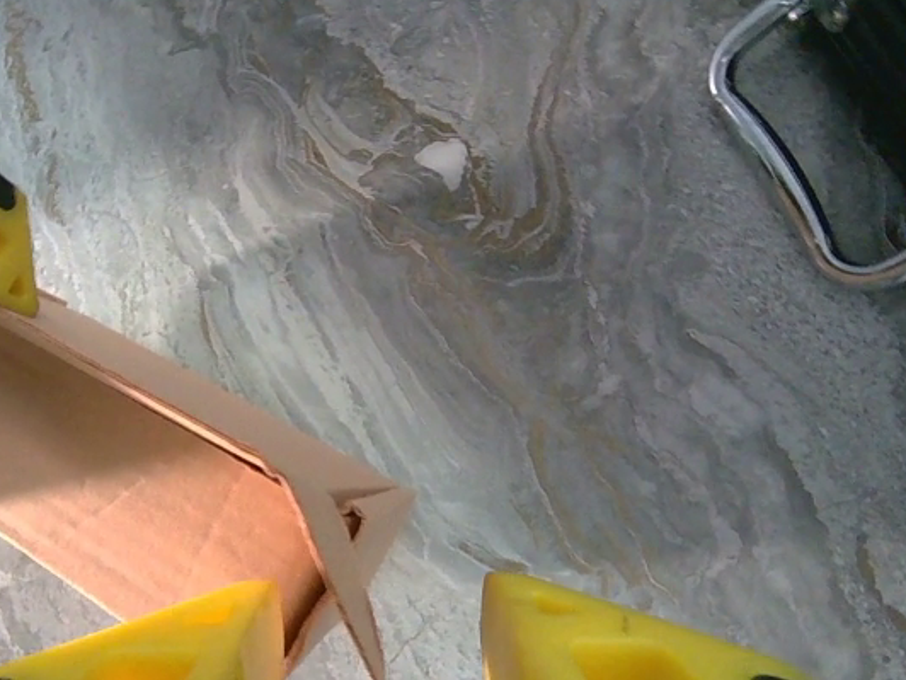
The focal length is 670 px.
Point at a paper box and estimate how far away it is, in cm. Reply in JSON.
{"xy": [143, 483], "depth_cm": 12.6}
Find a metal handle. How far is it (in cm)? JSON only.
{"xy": [787, 2], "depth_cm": 21.7}
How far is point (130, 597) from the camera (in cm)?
12.6
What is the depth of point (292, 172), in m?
0.268
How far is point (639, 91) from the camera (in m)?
0.250
